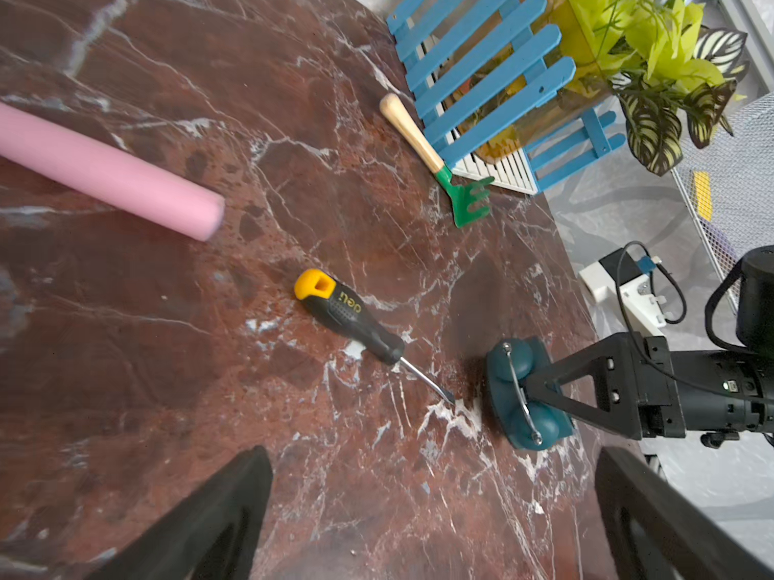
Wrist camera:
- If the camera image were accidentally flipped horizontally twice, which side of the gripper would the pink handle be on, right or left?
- left
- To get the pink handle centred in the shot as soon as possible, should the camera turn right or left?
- left
